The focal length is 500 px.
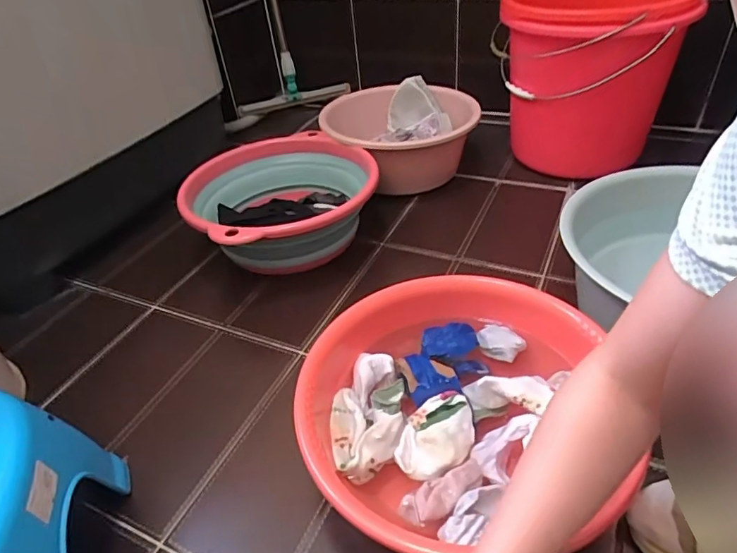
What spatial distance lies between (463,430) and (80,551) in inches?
21.52

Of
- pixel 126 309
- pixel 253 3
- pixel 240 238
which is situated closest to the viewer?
pixel 240 238

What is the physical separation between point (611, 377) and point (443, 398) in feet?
0.889

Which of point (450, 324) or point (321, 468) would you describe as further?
point (450, 324)

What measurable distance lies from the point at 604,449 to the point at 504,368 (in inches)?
11.76

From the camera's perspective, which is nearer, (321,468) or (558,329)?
(321,468)

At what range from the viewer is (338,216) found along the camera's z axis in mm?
817

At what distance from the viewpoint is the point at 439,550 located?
16.11 inches

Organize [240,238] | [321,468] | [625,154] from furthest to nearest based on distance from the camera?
[625,154] → [240,238] → [321,468]

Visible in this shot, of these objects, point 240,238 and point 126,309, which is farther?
point 126,309

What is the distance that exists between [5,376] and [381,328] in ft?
1.808

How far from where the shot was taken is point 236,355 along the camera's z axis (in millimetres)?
834

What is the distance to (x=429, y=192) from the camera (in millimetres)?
1069

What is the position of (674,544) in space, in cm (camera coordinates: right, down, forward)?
(29.9, 26.1, 48.2)

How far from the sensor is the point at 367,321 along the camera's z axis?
25.50 inches

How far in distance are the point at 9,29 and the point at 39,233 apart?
1.095 feet

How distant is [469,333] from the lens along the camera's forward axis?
0.653 m

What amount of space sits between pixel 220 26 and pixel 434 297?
113.2 cm

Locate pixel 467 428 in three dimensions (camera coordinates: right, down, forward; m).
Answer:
(0.109, 0.167, 0.546)

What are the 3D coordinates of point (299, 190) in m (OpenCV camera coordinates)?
(-0.146, -0.181, 1.057)

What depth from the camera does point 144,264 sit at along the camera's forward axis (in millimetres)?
1007

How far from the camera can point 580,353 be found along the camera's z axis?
59.1 centimetres

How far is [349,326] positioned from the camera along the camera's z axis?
0.636 metres
